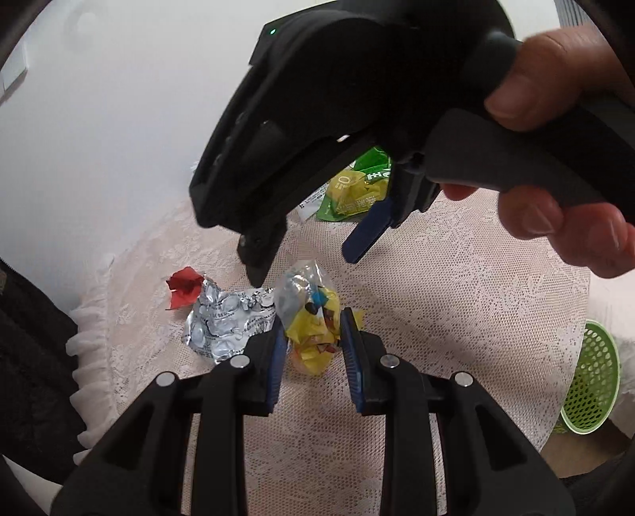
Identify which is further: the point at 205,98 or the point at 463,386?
the point at 205,98

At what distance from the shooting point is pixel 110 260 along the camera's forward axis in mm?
356

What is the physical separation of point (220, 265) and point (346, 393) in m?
0.191

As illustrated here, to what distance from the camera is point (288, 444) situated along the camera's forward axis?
4.77 inches

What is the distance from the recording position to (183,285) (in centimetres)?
21.6

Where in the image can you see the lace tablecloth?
(457, 318)

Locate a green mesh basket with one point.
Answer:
[591,381]

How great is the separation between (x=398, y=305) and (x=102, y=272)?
19.58 inches

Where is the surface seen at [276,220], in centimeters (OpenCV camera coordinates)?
(-1.4, -1.5, 9.4)

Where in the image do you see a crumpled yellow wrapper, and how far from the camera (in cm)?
(314, 341), 11.7 cm

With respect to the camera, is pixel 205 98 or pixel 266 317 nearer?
pixel 266 317

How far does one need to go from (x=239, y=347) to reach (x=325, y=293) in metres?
0.084

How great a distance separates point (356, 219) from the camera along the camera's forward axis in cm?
24.8

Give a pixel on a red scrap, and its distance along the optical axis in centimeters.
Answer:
[185, 288], 21.9 centimeters

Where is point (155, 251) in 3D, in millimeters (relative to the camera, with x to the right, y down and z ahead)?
(-244, -11, 324)

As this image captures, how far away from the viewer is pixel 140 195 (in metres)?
0.362

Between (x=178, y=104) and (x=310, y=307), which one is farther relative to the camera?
(x=178, y=104)

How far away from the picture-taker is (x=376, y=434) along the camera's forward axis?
113mm

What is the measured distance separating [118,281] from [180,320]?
0.670 ft

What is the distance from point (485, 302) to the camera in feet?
0.477

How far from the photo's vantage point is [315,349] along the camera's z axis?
12.2cm
